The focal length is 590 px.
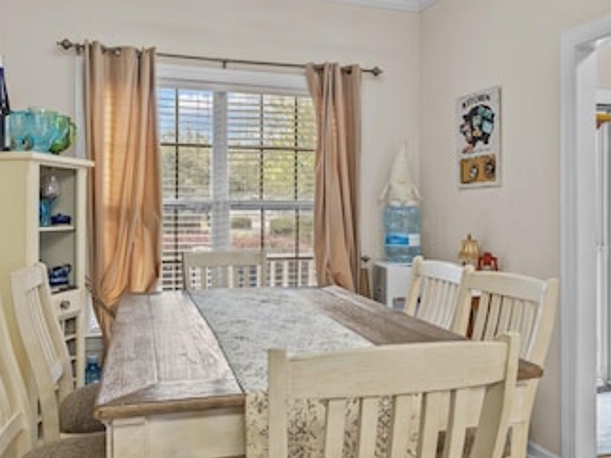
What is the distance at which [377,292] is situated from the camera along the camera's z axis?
155 inches

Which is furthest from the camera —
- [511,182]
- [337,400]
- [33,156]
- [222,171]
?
[222,171]

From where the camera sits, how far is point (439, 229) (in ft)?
12.8

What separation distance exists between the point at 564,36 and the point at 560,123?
0.41 m

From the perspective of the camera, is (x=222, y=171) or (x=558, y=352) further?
(x=222, y=171)

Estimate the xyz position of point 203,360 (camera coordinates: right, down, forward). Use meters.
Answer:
(-0.28, 0.36, 1.63)

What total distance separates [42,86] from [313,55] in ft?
5.49

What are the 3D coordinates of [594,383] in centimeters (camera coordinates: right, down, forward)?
(136, 72, 285)

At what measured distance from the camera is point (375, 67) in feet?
13.3

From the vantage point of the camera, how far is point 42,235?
3173 mm

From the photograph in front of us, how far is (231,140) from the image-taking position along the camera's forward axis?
384 centimetres

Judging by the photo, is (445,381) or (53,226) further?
(53,226)

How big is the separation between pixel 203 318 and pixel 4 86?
179 centimetres

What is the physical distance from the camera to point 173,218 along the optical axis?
372 cm

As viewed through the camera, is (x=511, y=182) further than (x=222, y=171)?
No

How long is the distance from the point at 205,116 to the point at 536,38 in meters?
1.99

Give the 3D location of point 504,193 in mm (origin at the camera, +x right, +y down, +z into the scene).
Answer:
(1096, -197, 3289)

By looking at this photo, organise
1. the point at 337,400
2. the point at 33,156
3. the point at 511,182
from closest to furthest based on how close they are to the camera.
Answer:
the point at 337,400 → the point at 33,156 → the point at 511,182

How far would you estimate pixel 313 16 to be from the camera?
387 cm

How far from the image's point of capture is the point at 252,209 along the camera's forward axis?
12.8 feet

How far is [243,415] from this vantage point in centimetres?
136

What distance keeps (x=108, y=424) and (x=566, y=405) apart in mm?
2283

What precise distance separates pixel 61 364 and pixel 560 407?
7.37ft
